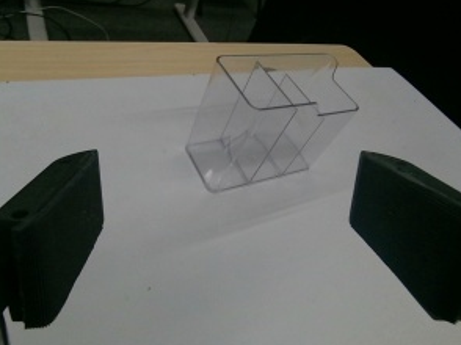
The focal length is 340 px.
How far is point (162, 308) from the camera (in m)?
0.231
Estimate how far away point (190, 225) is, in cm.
27.9
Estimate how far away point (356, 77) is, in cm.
52.9
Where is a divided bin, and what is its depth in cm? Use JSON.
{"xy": [275, 108], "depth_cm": 23.7}
